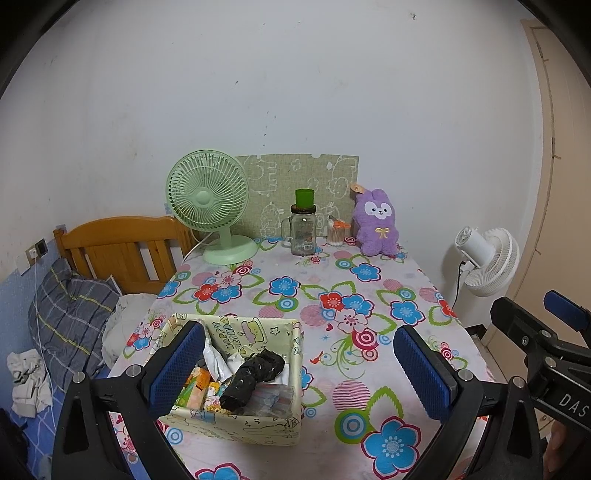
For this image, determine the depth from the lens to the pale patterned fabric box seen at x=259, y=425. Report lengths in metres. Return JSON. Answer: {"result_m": 0.17}
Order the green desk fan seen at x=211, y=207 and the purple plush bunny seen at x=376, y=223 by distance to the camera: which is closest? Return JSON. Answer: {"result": "green desk fan"}
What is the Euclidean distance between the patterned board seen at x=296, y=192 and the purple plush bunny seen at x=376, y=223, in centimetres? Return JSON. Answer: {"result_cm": 26}
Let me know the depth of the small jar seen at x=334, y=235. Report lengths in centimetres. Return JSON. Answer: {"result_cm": 71}
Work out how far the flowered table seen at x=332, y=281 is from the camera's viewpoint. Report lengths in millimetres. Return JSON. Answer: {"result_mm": 555}
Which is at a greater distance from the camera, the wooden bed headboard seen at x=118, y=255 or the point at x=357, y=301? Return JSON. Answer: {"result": "wooden bed headboard seen at x=118, y=255"}
